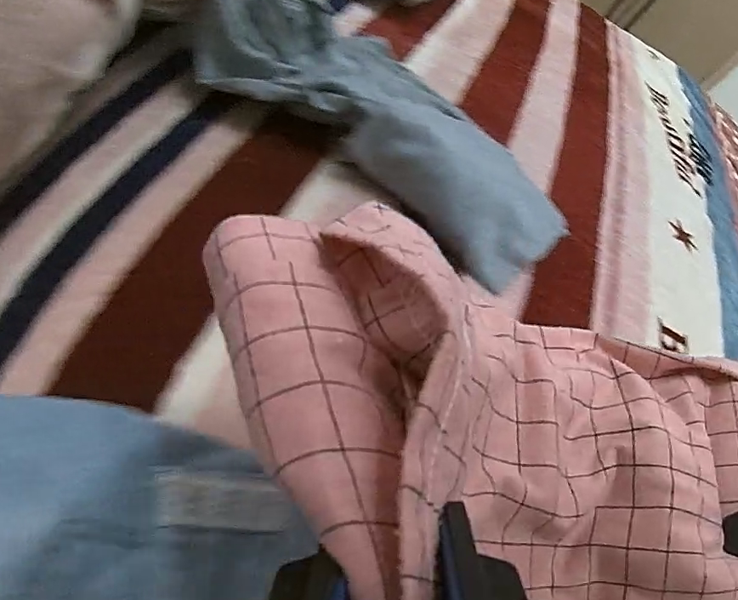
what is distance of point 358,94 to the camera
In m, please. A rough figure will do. roughly 0.41 m
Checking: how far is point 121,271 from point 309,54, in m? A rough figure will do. roughly 0.29 m
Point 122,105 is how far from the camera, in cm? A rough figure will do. roughly 42 cm
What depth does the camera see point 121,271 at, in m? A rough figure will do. roughly 0.34 m
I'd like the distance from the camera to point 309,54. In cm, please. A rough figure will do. roughly 48 cm
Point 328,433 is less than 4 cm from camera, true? no
